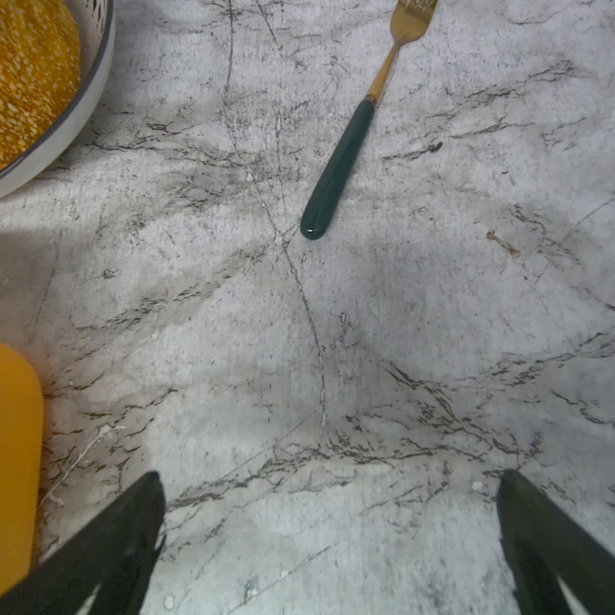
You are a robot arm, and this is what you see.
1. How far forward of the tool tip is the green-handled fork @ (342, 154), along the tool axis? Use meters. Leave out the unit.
0.143
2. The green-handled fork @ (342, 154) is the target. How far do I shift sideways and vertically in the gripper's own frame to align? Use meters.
right: 0.004 / up: 0.069
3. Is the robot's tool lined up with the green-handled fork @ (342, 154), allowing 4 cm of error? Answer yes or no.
no
